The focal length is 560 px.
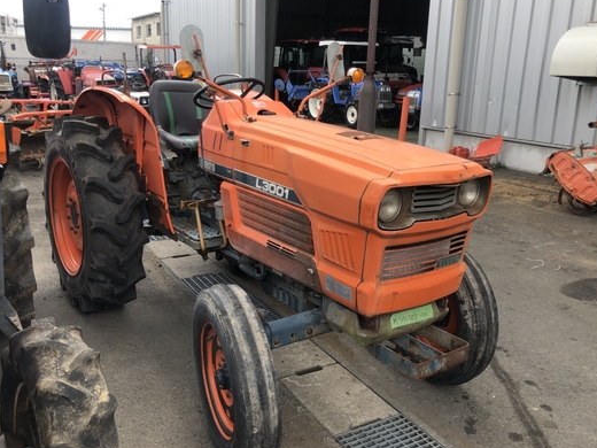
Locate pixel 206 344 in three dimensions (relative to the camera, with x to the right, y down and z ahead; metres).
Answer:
(-0.43, 0.56, 2.61)

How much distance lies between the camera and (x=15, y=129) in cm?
294

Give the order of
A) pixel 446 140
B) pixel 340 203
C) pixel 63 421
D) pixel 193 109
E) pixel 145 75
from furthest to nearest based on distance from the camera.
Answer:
pixel 145 75
pixel 446 140
pixel 193 109
pixel 340 203
pixel 63 421

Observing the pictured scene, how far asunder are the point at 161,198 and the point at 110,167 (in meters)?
0.36

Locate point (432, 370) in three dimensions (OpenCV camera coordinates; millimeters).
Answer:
(586, 642, 2484)

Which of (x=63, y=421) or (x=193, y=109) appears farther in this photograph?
(x=193, y=109)

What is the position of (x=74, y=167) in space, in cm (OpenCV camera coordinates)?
(-138, -35, 344)

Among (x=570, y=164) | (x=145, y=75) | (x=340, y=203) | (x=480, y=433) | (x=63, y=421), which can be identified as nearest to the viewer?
(x=63, y=421)

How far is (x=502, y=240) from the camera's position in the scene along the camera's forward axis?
18.3 feet

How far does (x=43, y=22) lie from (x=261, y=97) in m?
1.89

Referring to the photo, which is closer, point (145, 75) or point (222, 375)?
point (222, 375)

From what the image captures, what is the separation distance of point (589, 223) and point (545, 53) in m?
3.22

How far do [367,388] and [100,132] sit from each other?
2.26m

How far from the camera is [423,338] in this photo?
9.52ft

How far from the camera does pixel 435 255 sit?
2433mm

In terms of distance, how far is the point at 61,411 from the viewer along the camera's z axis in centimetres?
155

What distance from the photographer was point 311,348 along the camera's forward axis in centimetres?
344

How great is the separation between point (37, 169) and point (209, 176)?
5641 millimetres

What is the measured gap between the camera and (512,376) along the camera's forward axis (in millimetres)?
3195

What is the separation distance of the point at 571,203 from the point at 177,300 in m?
4.83

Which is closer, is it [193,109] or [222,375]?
[222,375]

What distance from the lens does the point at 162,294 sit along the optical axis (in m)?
4.13

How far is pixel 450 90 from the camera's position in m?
9.36
